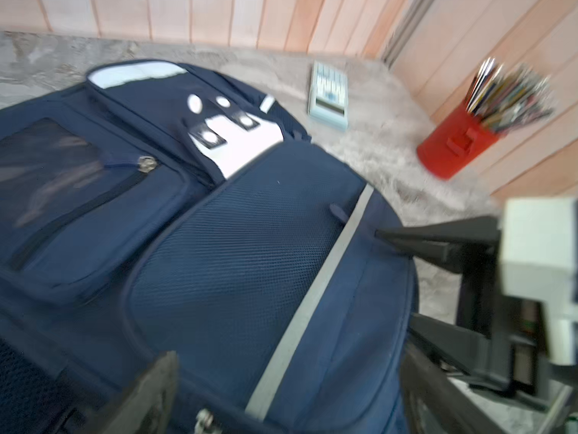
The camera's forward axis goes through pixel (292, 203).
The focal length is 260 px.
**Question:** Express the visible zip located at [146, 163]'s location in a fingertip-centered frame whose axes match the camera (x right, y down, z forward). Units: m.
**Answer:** (-0.111, -0.088, 0.111)

